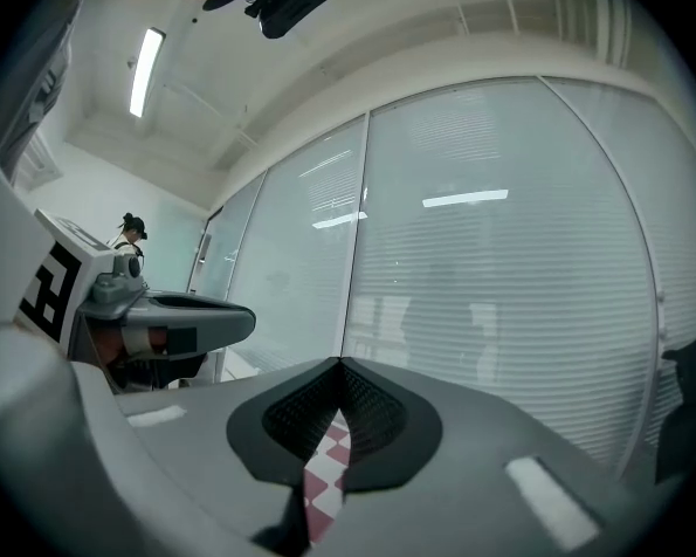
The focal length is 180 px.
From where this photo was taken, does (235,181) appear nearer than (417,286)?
No

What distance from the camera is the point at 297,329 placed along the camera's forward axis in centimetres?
71.8

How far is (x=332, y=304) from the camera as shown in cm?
65.3

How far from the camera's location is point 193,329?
0.094 m

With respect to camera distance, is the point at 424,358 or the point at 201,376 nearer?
the point at 424,358

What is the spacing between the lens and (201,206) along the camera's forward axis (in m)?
2.295

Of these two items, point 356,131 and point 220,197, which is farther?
point 220,197

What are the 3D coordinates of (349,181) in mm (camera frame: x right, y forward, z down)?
(6, 775, -458)

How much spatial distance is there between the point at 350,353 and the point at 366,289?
227 mm

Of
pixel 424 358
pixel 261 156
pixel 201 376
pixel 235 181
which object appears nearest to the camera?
pixel 424 358

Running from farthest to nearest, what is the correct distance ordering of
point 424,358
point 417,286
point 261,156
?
point 261,156
point 417,286
point 424,358

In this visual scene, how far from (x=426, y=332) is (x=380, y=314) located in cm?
15.1

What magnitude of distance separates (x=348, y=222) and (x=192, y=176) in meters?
3.270

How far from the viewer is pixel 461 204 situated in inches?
19.02

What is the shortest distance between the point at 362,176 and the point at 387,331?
0.671 meters

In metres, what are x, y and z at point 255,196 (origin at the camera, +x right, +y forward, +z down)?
(-0.809, 1.356, -0.719)

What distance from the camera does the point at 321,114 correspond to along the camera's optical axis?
118.3 cm

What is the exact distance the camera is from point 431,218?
531 millimetres

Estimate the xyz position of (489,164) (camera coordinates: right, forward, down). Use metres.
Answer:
(0.485, 0.442, -0.386)

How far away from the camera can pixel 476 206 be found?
1.489 feet

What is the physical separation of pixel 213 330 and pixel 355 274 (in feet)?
1.807

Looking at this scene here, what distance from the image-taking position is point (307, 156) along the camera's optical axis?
107.6cm

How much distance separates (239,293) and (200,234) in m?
2.222
